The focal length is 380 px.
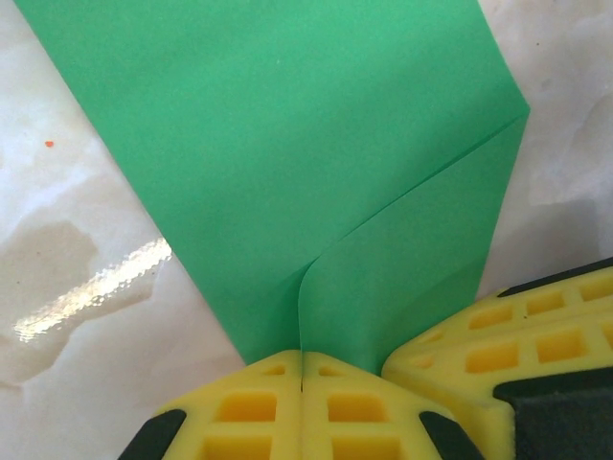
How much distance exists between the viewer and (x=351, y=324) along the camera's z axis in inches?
3.78

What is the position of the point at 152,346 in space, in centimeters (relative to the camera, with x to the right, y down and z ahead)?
(-3.5, 2.7, 8.8)

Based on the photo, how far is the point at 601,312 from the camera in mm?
70

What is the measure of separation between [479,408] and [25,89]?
106 mm

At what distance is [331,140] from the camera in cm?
9.1

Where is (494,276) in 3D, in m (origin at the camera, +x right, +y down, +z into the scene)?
(0.054, 0.012, 0.104)

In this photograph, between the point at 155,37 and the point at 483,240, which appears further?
the point at 483,240

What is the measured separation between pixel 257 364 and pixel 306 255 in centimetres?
2.8

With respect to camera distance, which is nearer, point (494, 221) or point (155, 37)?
point (155, 37)

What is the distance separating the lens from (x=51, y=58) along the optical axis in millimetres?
78

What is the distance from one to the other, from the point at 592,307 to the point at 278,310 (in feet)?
0.217

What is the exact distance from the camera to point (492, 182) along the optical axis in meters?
0.101

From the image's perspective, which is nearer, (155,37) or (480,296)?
(155,37)

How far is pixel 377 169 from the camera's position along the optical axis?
94 mm

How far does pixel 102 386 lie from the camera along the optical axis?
87 millimetres

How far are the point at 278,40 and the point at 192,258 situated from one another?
0.054 metres

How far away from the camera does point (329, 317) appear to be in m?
0.095

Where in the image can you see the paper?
(288, 144)
